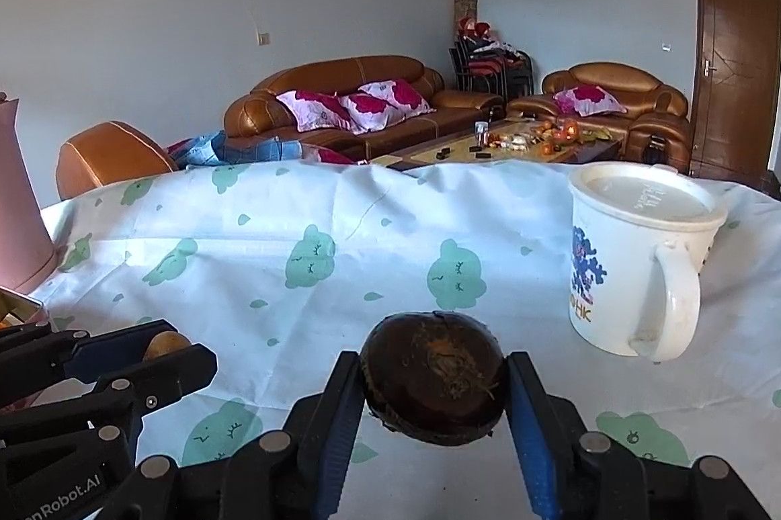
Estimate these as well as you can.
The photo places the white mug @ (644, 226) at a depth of 18.1 cm.
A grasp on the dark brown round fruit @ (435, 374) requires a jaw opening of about 3.7 cm.
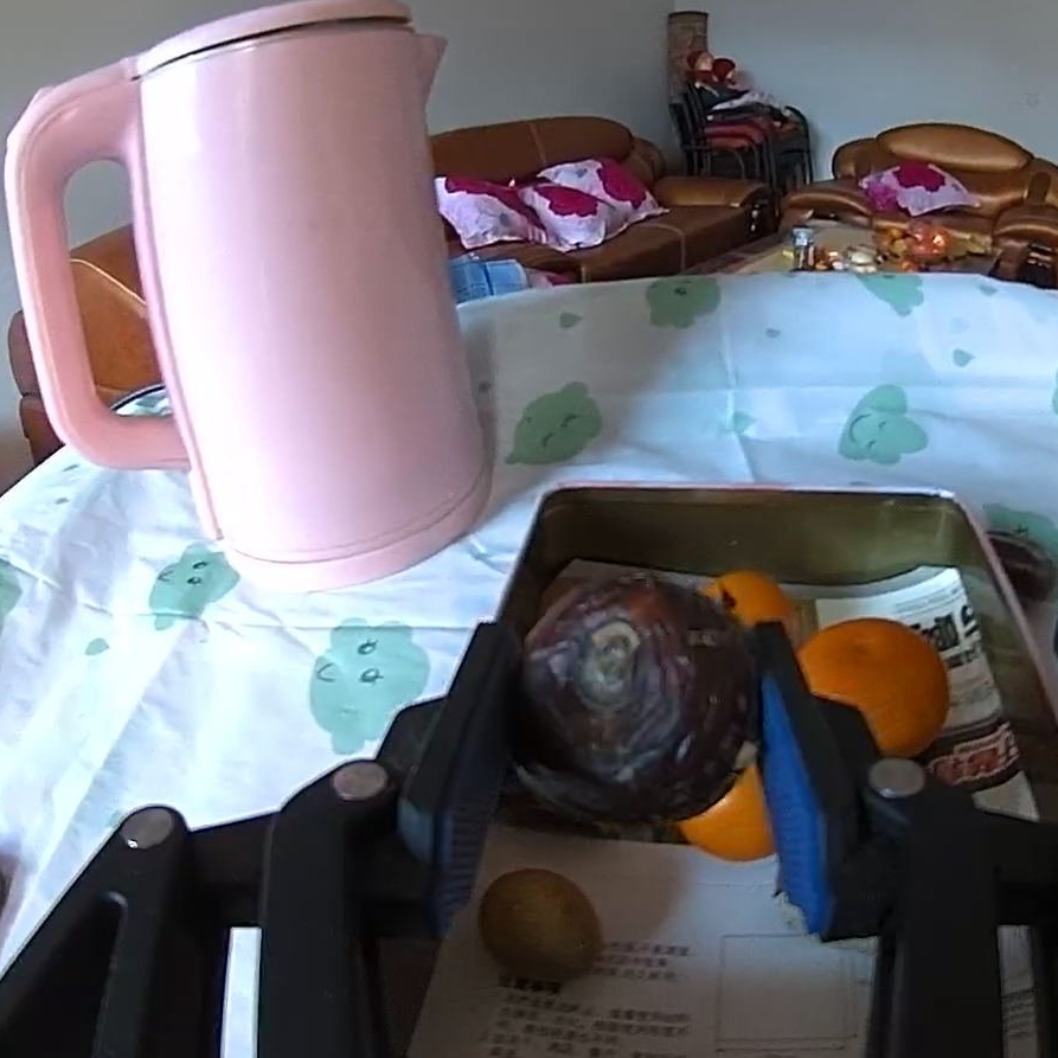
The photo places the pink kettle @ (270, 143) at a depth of 21.2 cm.
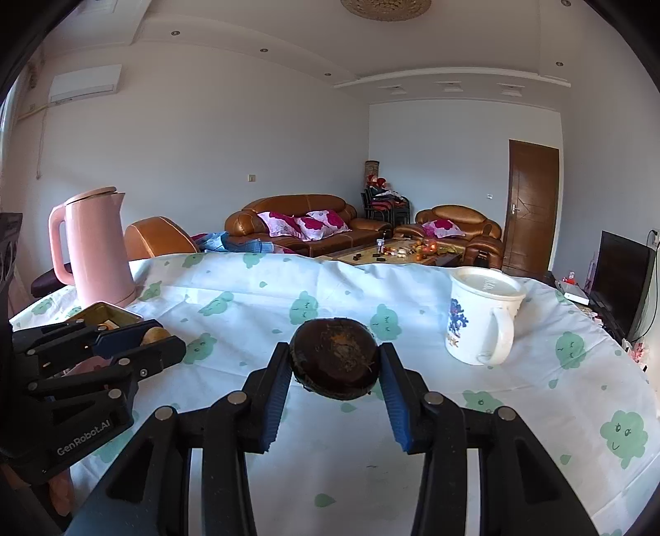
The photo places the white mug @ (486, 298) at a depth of 22.3 cm.
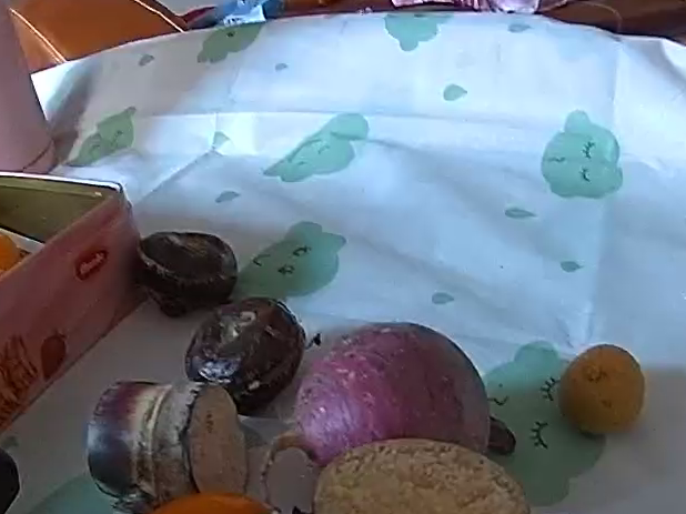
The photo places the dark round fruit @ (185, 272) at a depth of 24.8 cm.
